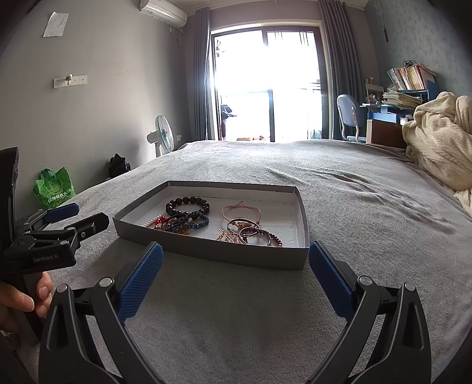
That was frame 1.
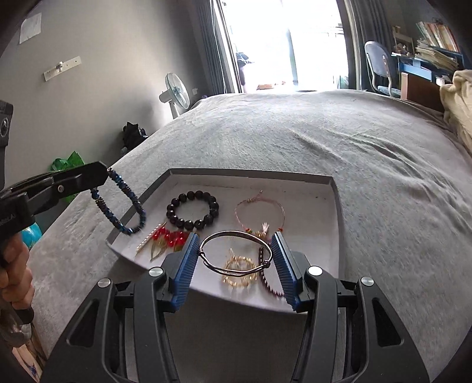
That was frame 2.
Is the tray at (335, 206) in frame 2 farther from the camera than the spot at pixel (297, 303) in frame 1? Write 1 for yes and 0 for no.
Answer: 1
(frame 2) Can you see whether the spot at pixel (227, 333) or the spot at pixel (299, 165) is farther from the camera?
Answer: spot at pixel (299, 165)
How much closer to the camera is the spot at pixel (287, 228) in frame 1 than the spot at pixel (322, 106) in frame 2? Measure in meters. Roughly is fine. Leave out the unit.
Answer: 0.3
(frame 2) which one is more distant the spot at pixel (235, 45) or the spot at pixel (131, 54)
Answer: spot at pixel (235, 45)
